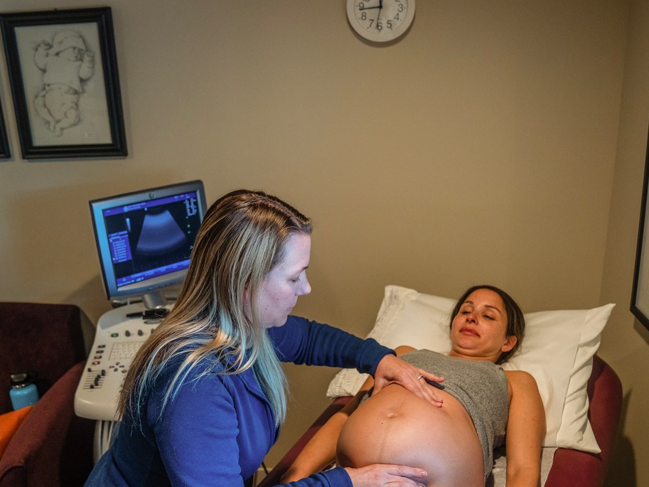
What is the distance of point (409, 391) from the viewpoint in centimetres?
153

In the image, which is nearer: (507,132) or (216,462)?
(216,462)

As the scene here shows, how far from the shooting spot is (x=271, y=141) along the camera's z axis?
2.26 metres

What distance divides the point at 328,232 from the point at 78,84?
107 centimetres

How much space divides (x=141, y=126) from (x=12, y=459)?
1225 mm

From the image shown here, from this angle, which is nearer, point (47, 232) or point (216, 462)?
point (216, 462)

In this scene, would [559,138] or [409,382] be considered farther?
[559,138]

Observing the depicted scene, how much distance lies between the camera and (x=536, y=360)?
72.8 inches

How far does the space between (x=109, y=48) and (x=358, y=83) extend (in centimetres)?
90

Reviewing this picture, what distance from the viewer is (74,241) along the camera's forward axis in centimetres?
240

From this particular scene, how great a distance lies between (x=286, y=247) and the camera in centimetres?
116

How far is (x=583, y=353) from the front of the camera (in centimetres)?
182

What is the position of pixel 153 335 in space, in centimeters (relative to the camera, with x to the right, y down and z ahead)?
(-33, 18, 116)

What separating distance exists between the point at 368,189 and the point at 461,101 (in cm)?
44

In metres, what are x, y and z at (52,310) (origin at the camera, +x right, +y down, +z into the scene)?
(-1.03, 0.25, 2.26)

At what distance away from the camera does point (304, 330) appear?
162 centimetres

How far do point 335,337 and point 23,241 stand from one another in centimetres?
148

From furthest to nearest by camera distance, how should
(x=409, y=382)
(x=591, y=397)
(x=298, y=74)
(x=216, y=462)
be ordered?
(x=298, y=74) → (x=591, y=397) → (x=409, y=382) → (x=216, y=462)

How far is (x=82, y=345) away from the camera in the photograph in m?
2.34

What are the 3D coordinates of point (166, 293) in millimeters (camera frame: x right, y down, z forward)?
(-607, 191, 2324)

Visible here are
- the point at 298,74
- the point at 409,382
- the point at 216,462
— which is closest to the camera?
the point at 216,462

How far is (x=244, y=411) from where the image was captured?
1.17 m

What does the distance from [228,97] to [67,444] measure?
130 centimetres
